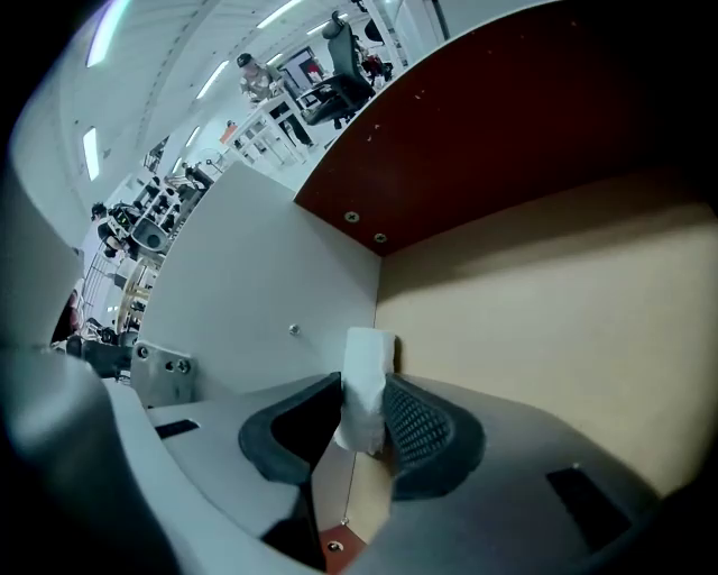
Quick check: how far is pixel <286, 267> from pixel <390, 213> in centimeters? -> 8.5 centimetres.
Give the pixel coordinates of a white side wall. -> <257, 282>
